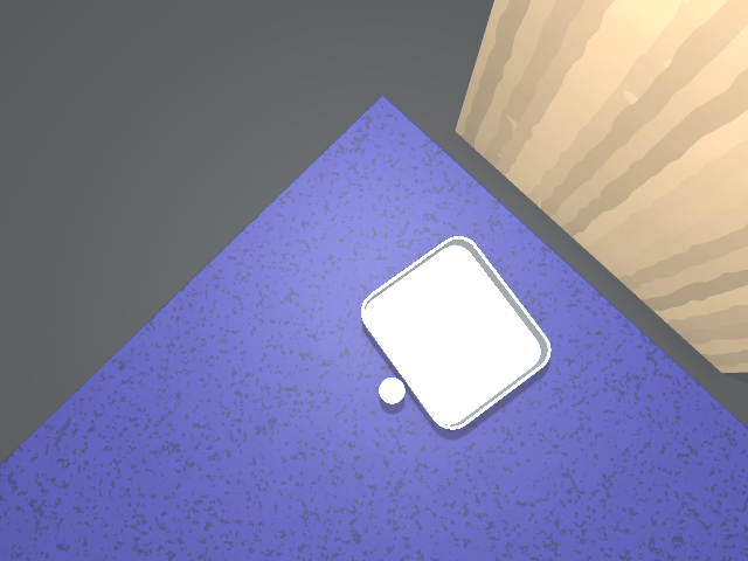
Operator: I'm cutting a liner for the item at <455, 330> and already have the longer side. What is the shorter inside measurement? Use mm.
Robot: About 196 mm
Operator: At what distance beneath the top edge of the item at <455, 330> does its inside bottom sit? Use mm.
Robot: About 43 mm
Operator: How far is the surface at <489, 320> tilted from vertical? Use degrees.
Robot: About 90°
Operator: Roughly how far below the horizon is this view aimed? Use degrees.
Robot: About 81°
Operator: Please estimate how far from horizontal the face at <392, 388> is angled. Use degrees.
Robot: About 0°
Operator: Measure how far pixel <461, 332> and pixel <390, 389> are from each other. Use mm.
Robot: About 145 mm
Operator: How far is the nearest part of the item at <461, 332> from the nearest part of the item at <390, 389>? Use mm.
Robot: About 6 mm
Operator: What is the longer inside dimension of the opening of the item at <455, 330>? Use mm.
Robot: About 225 mm
